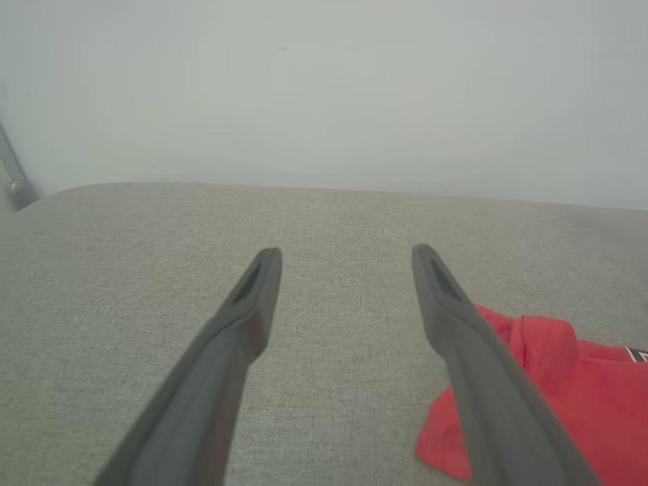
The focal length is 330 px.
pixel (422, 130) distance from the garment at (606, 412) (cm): 54.4
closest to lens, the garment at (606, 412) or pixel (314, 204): garment at (606, 412)
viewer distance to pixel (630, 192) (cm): 65.2
